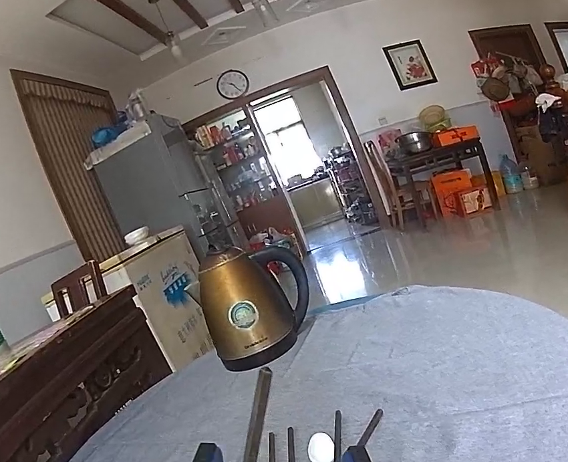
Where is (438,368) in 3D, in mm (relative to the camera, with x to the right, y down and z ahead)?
(205, 170, 491)

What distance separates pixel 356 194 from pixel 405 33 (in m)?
2.158

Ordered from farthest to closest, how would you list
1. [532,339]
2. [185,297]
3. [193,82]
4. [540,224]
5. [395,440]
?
[193,82]
[540,224]
[185,297]
[532,339]
[395,440]

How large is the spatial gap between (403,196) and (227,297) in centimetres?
409.8

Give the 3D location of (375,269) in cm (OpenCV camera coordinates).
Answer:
(73.5, 28.9, 324.4)

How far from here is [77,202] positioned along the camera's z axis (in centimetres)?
278.5

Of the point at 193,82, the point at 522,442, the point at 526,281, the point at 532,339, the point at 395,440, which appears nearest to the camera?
the point at 522,442

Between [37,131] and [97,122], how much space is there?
3.361 feet

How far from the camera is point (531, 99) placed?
428.4 centimetres

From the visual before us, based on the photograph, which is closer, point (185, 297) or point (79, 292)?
point (79, 292)

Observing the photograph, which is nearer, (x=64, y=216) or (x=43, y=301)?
(x=43, y=301)

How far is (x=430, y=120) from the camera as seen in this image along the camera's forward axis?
433.9 centimetres

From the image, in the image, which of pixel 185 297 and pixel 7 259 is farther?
pixel 185 297

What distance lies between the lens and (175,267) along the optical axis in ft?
8.070

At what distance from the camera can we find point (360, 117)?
183.09 inches

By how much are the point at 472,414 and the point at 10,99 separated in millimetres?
3149

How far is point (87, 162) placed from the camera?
310.1cm

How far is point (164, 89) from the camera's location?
15.552ft

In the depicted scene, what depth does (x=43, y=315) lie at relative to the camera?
6.489 ft

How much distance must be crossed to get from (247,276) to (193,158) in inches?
129.19

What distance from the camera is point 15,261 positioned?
193.9 centimetres

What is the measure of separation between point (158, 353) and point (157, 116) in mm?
2566

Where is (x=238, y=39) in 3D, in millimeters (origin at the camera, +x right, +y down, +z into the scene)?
(-509, -2321, 4495)
